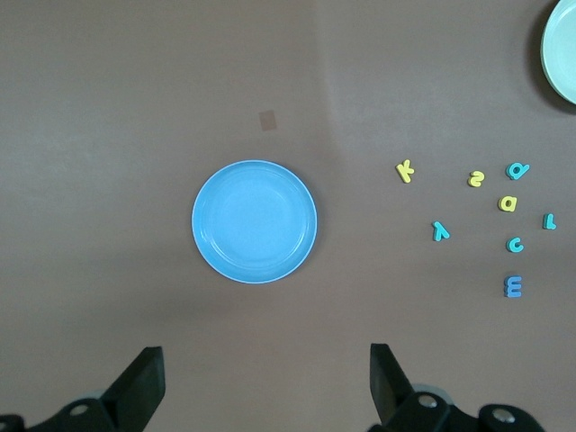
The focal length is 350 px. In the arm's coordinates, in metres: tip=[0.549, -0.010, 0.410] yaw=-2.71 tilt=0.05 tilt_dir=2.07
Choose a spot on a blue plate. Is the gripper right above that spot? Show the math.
Blue plate: pixel (256, 221)
Spot straight below the gripper: (283, 224)
Error right in the image ≈ -0.045 m
Error up in the image ≈ 0.004 m
Image right, in the arm's axes = (cos(yaw), sin(yaw)) = (cos(-2.71), sin(-2.71)) = (-0.908, -0.418)
Image up, in the arm's axes = (-sin(yaw), cos(yaw)) = (0.418, -0.908)
Move = error right × image right + error up × image up = -0.045 × (-0.908, -0.418) + 0.004 × (0.418, -0.908) = (0.043, 0.015) m
New position = tip + move = (0.549, -0.010) + (0.043, 0.015) = (0.592, 0.005) m
Length of the move = √(0.043² + 0.015²) = 0.046 m
Lined up (within 0.02 m)? 0.046 ≥ 0.02, so no
